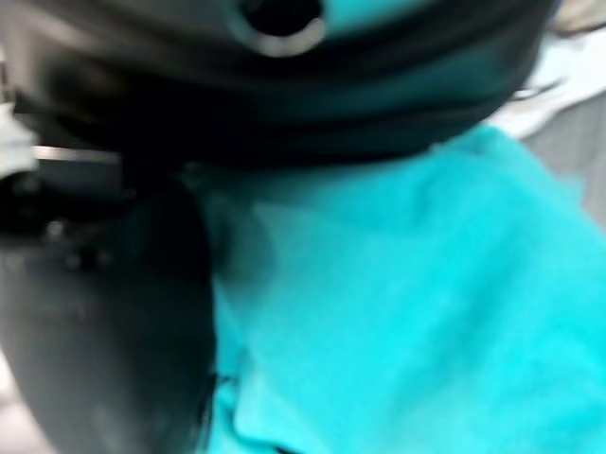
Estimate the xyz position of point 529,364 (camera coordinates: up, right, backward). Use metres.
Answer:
(-0.049, 0.088, -0.109)

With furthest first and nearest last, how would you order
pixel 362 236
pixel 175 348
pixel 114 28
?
pixel 362 236
pixel 175 348
pixel 114 28

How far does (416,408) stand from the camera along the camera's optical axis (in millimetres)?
92

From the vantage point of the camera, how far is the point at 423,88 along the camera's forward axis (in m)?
0.067

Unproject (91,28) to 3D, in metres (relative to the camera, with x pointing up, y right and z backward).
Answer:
(0.034, -0.034, -0.046)

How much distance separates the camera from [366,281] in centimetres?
9.3

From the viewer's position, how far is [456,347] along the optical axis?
0.351 feet

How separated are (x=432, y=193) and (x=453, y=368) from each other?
0.214ft

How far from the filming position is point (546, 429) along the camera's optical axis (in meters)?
0.097

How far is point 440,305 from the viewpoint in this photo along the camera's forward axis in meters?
0.109

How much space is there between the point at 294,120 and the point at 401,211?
0.157ft

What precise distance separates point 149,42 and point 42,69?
0.070 feet

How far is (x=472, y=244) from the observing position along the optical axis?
11.4 centimetres

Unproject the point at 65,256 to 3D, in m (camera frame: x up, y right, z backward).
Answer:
(-0.003, -0.043, -0.051)

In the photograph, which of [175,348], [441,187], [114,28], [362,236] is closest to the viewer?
[114,28]

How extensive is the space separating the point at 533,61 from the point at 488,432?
119 mm

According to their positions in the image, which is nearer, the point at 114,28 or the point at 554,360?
the point at 114,28

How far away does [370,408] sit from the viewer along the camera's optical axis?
0.087m

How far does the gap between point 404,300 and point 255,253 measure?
5.9 centimetres

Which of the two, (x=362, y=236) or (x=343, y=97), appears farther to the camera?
(x=362, y=236)

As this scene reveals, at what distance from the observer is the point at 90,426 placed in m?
0.067
